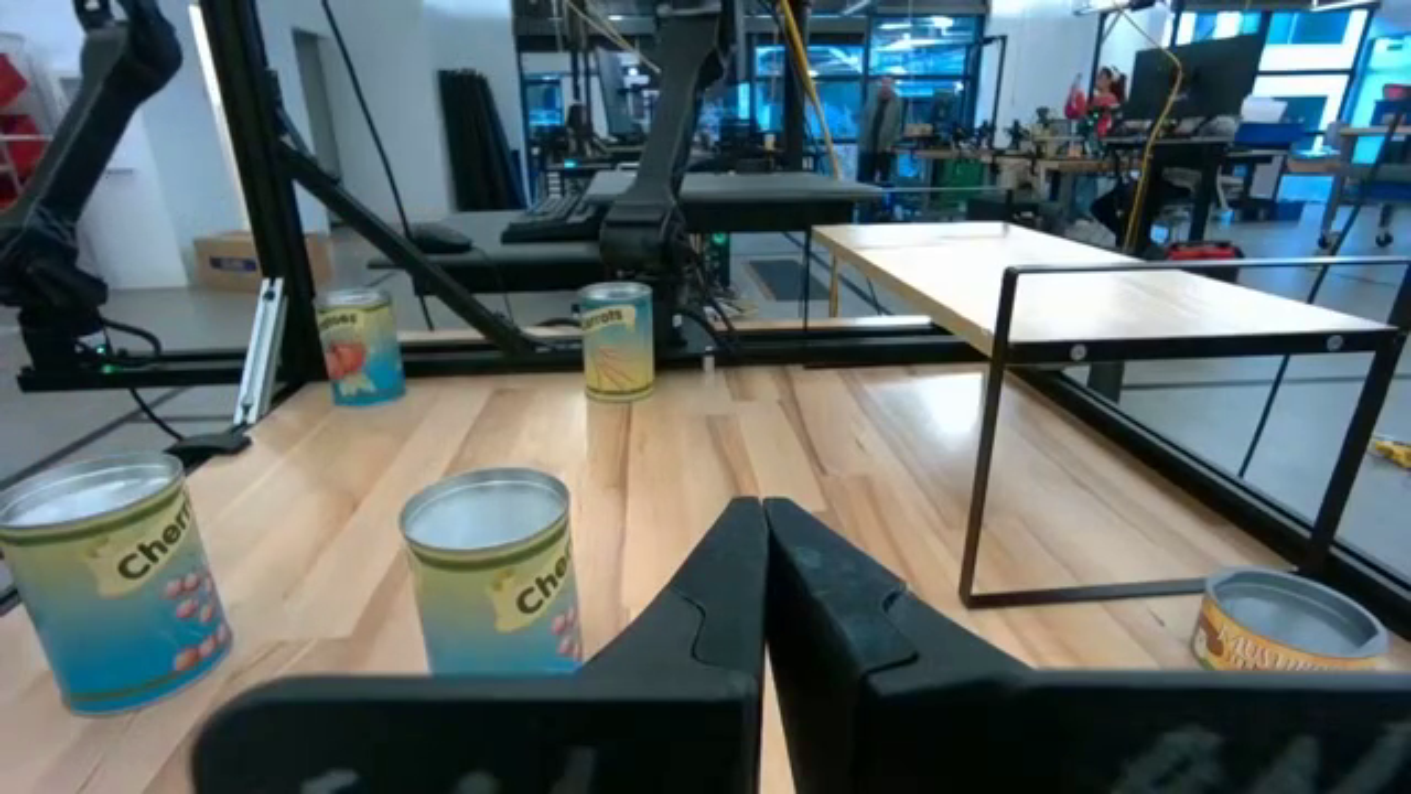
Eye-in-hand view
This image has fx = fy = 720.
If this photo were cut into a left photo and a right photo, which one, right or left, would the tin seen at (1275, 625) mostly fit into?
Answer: Right
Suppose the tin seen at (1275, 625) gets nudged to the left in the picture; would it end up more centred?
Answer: Yes
